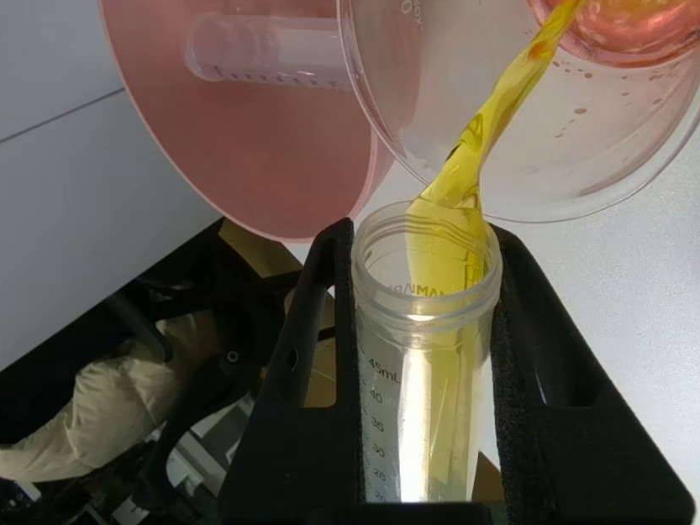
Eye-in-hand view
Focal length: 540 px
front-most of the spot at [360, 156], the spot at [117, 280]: the spot at [360, 156]
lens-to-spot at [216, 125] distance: 11.0 in
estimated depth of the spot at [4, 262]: 18.7 in
